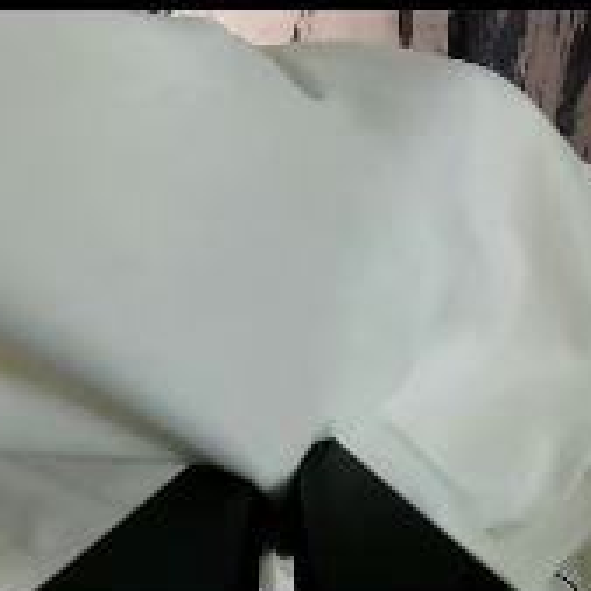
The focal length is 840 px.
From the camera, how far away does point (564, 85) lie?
0.410 m

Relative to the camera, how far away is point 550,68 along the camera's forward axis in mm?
401

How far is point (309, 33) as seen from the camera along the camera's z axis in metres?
0.323

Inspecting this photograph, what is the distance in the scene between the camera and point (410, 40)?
35.1 centimetres

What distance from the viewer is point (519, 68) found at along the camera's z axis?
1.278 feet

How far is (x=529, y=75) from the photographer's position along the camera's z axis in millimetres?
394
